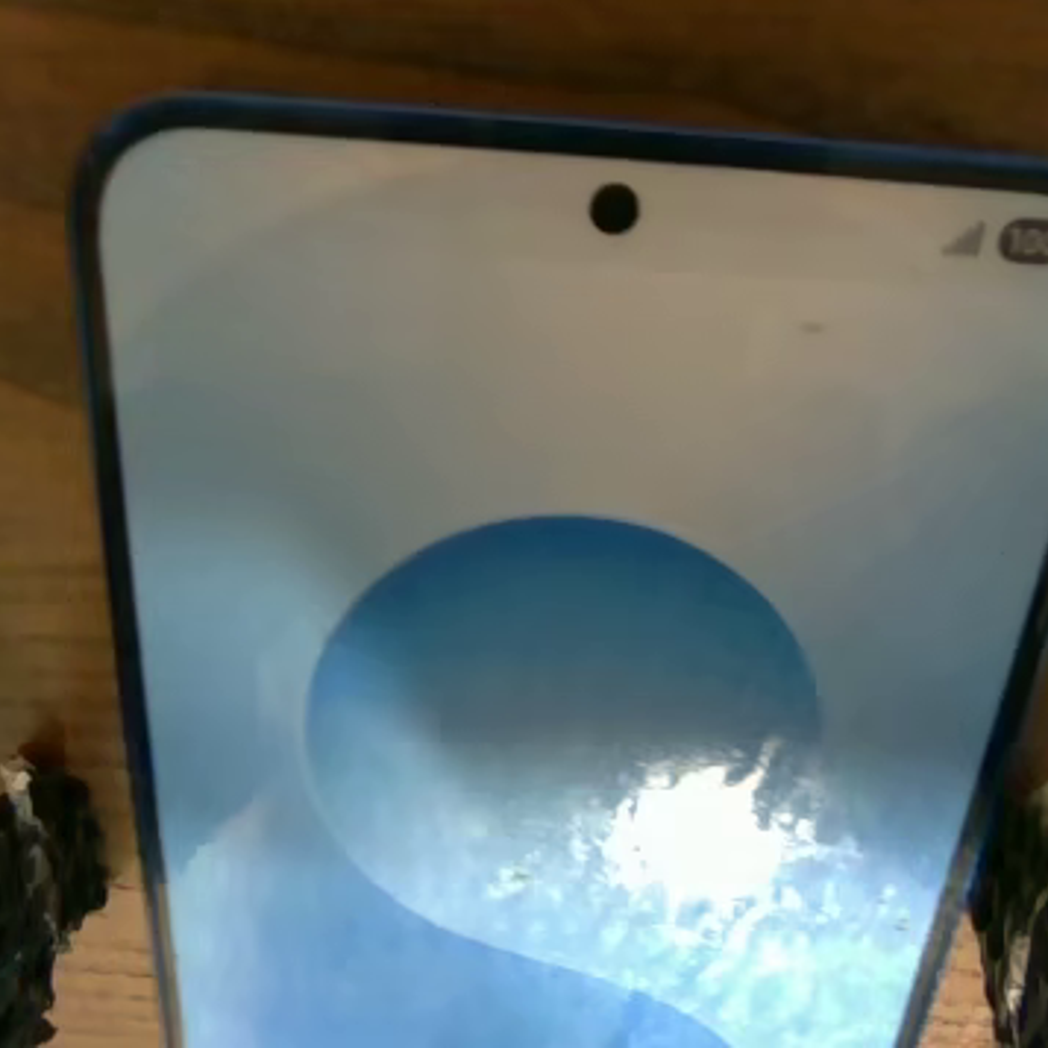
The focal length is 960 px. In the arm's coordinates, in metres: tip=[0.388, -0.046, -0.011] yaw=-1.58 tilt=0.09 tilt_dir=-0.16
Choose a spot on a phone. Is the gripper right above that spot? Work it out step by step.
Phone: pixel (603, 415)
Where the gripper would land: (531, 858)
Offset right in the picture: about 0.005 m
Offset up in the picture: about 0.047 m
Picture right, in the arm's axes = (cos(yaw), sin(yaw)) = (cos(-1.58), sin(-1.58)) = (-0.009, -1.000)
Picture up, in the arm's axes = (-sin(yaw), cos(yaw)) = (1.000, -0.009)
Move = offset right * picture right + offset up * picture up = 0.005 * (-0.009, -1.000) + 0.047 * (1.000, -0.009) = (0.047, -0.005) m
Target = tip + move = (0.388, -0.046) + (0.047, -0.005) = (0.435, -0.051) m
Length of the move = sqrt(0.047^2 + (-0.005)^2) = 0.047 m
Lined up (within 0.02 m)? 0.047 >= 0.02, so no
